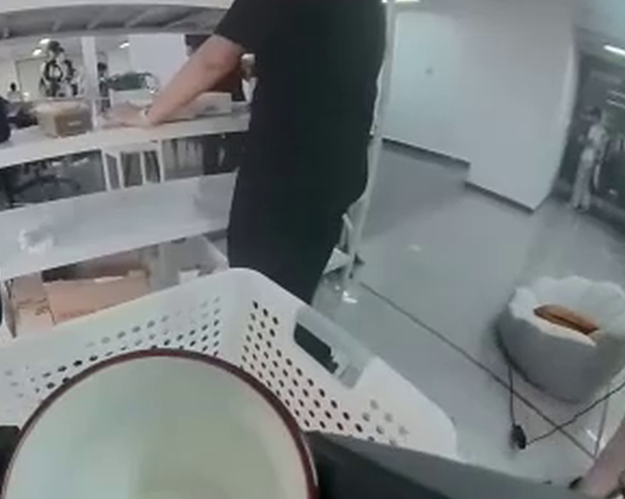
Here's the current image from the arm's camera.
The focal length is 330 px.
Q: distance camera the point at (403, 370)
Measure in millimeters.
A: 1772 millimeters
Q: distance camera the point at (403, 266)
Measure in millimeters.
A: 2753 millimeters
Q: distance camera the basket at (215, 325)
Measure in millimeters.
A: 349 millimeters
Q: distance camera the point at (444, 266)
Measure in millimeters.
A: 2885 millimeters
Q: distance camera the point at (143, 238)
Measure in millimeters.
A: 1066 millimeters
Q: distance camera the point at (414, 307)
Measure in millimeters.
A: 2301 millimeters
